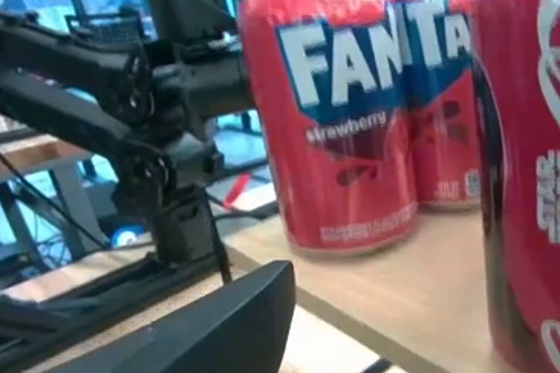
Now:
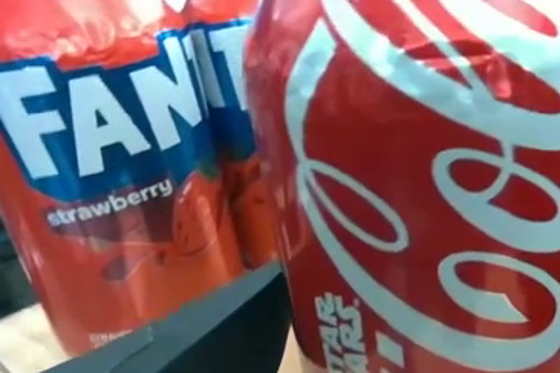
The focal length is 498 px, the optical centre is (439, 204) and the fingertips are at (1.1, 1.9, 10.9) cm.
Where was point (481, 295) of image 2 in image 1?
out of view
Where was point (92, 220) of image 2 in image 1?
[335, 139]
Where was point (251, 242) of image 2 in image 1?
[420, 176]
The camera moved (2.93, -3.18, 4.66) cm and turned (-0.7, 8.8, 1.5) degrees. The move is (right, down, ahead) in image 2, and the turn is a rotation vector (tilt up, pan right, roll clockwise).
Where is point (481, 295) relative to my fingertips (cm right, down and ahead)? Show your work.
Same point in image 1: out of view, so can't triangulate
Depth by eye ≈ 7.3 cm
Right of the camera = (x - centre x) * depth / focal length = (481 - 439) * 7.3 / 498 = 0.6 cm
Down from the camera = (y - centre y) * depth / focal length = (295 - 204) * 7.3 / 498 = 1.3 cm
Offset = (right, down, depth) - fingertips = (0.6, 1.3, 7.3) - (1.1, 1.9, 10.9) = (-0.5, -0.6, -3.6) cm
If I closed now, would that point be between the fingertips? maybe
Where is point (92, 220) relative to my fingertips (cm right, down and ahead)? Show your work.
Same point in image 1: (335, 139)
Lens distortion: small
Corrected for the turn = (335, 139) rotated by (0.7, -8.8, -1.5) degrees = (250, 134)
Parallax in x = 250 - 92 = 158 px
Pixels from centre = 250 - 439 = -189 px
Depth = (focal length * move right - pixels from centre * move ahead) / parallax = (498 * 2.93 - (-189) * 4.66) / 158 = (1459.14 - (-880.74)) / 158 = 2339.88 / 158 = 14.8 cm
Right of the camera = (x - centre x) * depth / focal length = (92 - 439) * 14.8 / 498 = -10.3 cm
Down from the camera = (y - centre y) * depth / focal length = (220 - 204) * 14.8 / 498 = 0.5 cm
Offset = (right, down, depth) - fingertips = (-10.3, 0.5, 14.8) - (1.1, 1.9, 10.9) = (-11.4, -1.4, 3.9) cm
If I closed now, would that point be between the fingertips? no
